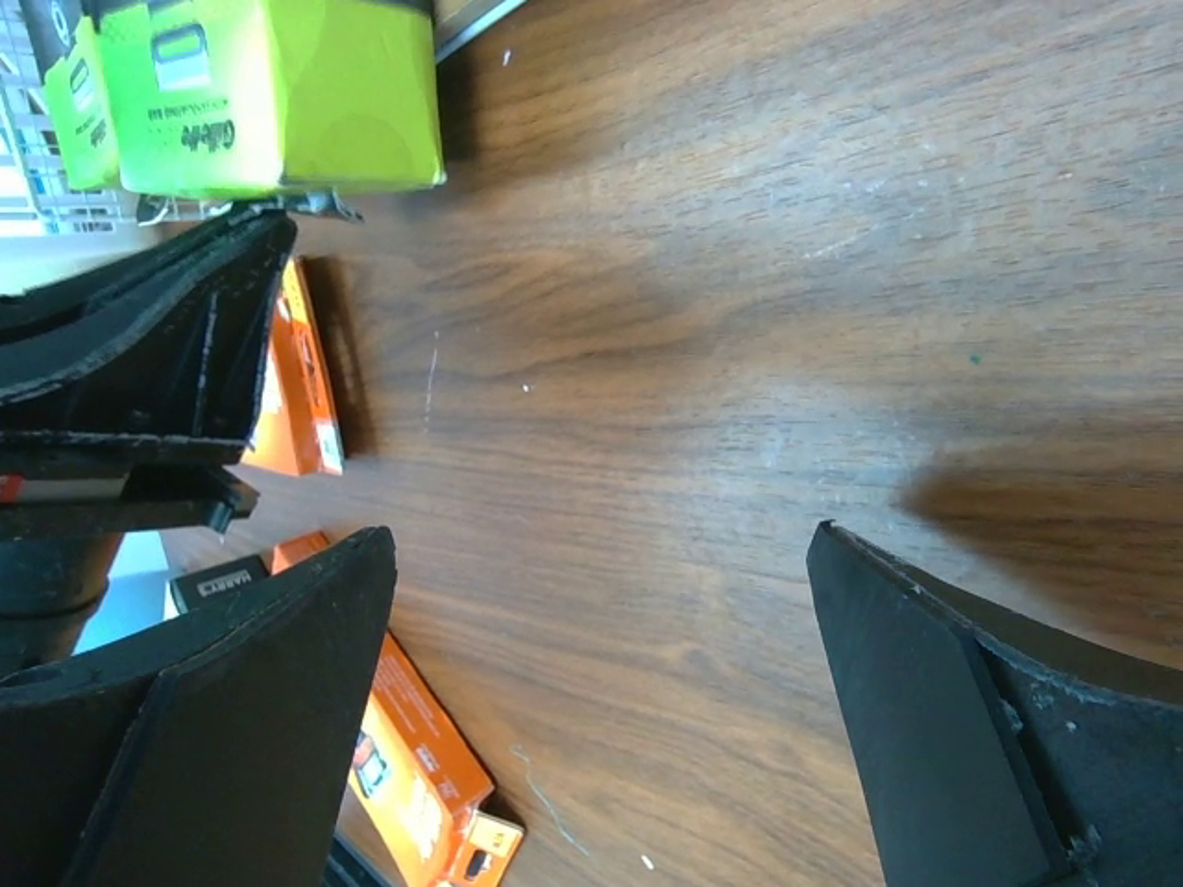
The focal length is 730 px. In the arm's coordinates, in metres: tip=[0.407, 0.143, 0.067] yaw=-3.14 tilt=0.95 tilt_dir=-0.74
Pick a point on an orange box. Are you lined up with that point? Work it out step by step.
Orange box: at (298, 435)
Spot straight below the gripper: (750, 482)
Error right in the image ≈ -0.228 m
Error up in the image ≈ -0.028 m, ignoring height (the point only appears above the landing spot because of the viewpoint)
Image right, in the arm's axes = (cos(yaw), sin(yaw)) = (cos(-3.14), sin(-3.14)) = (-1.000, -0.002)
Image up, in the arm's axes = (-sin(yaw), cos(yaw)) = (0.002, -1.000)
Move = error right × image right + error up × image up = -0.228 × (-1.000, -0.002) + (-0.028) × (0.002, -1.000) = (0.228, 0.028) m
New position = tip + move = (0.407, 0.143) + (0.228, 0.028) = (0.635, 0.171) m
Length of the move = √(0.228² + 0.028²) = 0.230 m
Lined up (within 0.02 m)? 0.230 ≥ 0.02, so no
